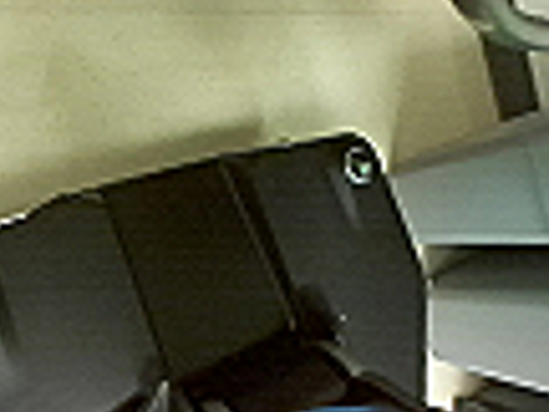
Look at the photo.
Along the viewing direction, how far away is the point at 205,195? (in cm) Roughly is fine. approx. 62 centimeters
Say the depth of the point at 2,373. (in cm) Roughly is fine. approx. 42 centimeters
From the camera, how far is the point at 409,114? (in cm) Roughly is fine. approx. 123 centimeters
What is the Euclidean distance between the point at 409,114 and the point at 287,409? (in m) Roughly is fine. approx. 0.95 meters
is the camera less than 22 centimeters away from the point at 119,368 no
